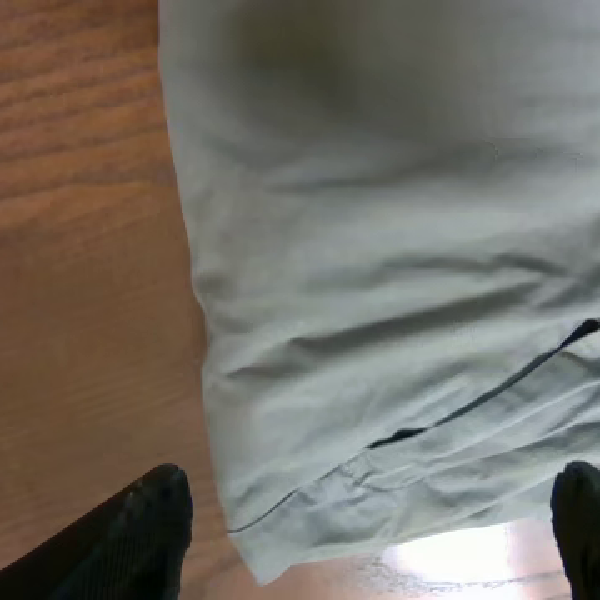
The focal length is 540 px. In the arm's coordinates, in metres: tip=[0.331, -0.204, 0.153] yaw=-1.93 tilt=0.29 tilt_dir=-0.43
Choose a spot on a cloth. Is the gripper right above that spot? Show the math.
Cloth: pixel (442, 150)
Where the gripper would land: (365, 343)
Error right in the image ≈ 0.026 m
Error up in the image ≈ 0.070 m
Image right, in the arm's axes = (cos(yaw), sin(yaw)) = (cos(-1.93), sin(-1.93)) = (-0.352, -0.936)
Image up, in the arm's axes = (-sin(yaw), cos(yaw)) = (0.936, -0.352)
Move = error right · image right + error up · image up = 0.026 · (-0.352, -0.936) + 0.070 · (0.936, -0.352) = (0.056, -0.049) m
Target = tip + move = (0.331, -0.204) + (0.056, -0.049) = (0.387, -0.253) m
Distance to move = √(0.056² + (-0.049)²) = 0.074 m
Lined up (within 0.02 m)? 0.074 ≥ 0.02, so no
